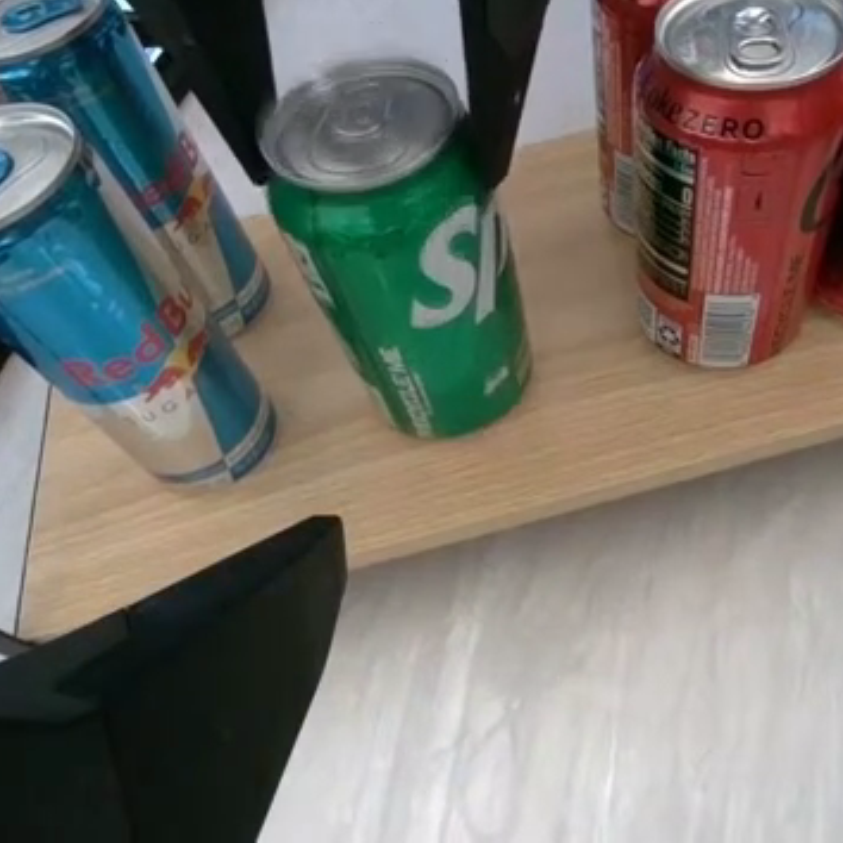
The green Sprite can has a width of 0.06m.
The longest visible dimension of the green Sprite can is 0.12m.
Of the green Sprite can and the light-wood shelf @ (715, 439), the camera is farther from the light-wood shelf.
